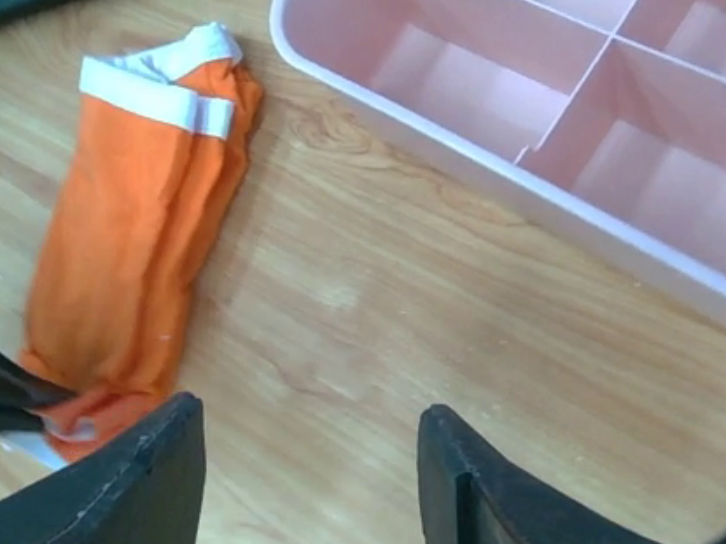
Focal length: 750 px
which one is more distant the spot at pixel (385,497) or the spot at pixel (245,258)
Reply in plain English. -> Of the spot at pixel (385,497) and the spot at pixel (245,258), the one sitting further away is the spot at pixel (245,258).
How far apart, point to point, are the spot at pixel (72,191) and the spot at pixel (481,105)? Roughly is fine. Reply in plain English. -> The spot at pixel (72,191) and the spot at pixel (481,105) sit about 20 cm from each other.
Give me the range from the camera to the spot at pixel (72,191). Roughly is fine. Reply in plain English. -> Measured from the camera, the spot at pixel (72,191) is 38 cm away.
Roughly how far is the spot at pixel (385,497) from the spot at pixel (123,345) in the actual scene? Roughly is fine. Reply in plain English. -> The straight-line distance between the spot at pixel (385,497) and the spot at pixel (123,345) is 14 cm.
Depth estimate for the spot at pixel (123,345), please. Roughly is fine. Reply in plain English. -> Looking through the camera, the spot at pixel (123,345) is about 35 cm away.
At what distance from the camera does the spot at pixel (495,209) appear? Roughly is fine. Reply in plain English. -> The camera is separated from the spot at pixel (495,209) by 33 cm.
